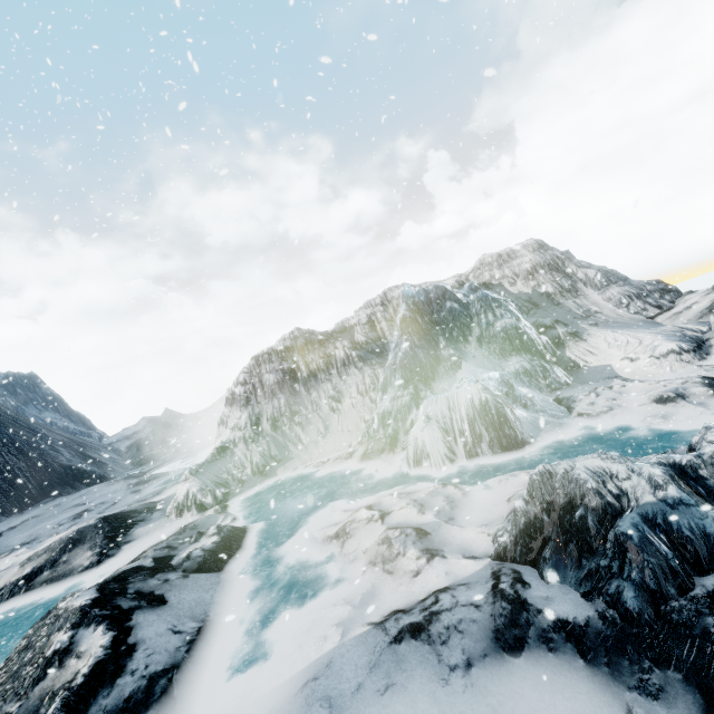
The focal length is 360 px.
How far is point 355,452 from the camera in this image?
454 inches

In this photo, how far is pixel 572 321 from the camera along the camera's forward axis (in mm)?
13734

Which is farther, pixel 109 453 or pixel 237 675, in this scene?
pixel 109 453

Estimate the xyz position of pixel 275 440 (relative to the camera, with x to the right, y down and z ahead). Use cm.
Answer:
(-323, 327, 1405)

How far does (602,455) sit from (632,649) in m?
1.86

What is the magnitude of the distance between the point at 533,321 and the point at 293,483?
10.7 meters

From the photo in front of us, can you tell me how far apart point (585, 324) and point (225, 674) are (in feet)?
47.9

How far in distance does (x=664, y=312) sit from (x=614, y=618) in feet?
46.3

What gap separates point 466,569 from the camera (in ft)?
14.9

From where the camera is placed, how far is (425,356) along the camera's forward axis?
1341 cm

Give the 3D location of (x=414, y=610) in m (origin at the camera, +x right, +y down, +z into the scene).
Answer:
(0.66, 2.91, 4.09)

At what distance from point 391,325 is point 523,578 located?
14870 mm

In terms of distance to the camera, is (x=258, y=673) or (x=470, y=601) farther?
(x=258, y=673)

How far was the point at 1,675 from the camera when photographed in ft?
16.7

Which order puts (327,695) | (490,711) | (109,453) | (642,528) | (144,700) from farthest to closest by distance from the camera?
1. (109,453)
2. (144,700)
3. (327,695)
4. (642,528)
5. (490,711)

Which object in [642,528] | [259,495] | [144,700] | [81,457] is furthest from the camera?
[81,457]

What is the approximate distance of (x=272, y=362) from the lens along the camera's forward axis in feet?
54.4

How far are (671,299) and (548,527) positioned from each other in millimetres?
14948

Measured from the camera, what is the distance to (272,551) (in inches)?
295

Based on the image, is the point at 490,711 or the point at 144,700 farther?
the point at 144,700

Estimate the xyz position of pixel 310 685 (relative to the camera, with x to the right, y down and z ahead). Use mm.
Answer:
(-487, 3457, 3756)

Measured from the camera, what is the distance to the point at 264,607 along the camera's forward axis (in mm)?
5758

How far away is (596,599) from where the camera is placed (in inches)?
131
